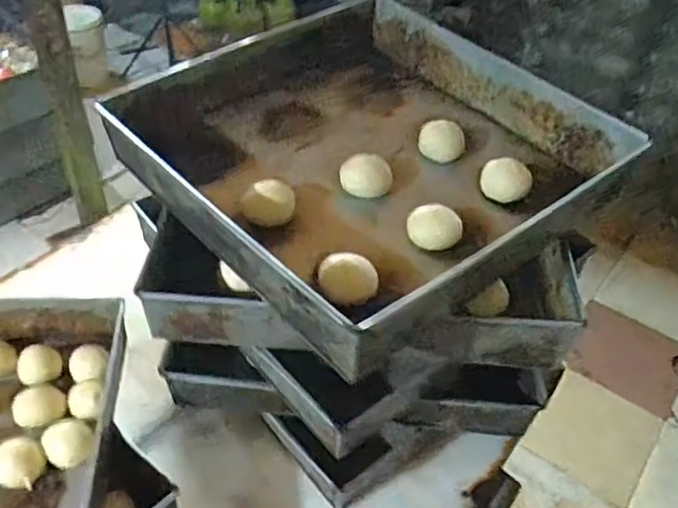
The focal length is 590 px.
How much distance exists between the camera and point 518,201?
24.84 inches

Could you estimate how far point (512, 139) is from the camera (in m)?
0.705

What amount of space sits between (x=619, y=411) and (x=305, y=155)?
165.9cm

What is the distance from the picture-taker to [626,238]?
8.165ft

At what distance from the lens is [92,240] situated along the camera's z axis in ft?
3.079

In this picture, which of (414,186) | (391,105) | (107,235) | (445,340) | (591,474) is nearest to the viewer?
(445,340)

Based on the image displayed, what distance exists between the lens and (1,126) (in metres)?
2.289

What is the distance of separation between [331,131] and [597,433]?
1.539 meters

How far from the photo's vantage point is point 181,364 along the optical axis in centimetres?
62.8

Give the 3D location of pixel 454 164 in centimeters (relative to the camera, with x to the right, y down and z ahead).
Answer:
(13.2, -10.2, 69.2)

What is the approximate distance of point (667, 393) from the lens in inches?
84.15

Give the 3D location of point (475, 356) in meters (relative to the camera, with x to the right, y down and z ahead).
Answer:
(0.129, 0.098, 0.565)

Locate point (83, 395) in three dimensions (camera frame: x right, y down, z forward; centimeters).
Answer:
(-28.8, 16.0, 65.2)

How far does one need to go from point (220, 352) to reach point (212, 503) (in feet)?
0.586

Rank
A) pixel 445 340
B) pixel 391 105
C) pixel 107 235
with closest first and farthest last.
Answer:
pixel 445 340, pixel 391 105, pixel 107 235

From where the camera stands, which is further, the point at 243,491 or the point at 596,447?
the point at 596,447

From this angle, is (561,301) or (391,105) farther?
(391,105)

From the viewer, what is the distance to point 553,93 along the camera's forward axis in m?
0.687

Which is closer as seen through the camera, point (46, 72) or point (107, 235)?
point (107, 235)

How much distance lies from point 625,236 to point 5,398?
2415 mm

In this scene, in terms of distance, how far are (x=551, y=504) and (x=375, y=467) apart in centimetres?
122.2

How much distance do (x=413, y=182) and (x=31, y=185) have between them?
89.39 inches

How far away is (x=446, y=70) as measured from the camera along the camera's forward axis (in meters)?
0.773
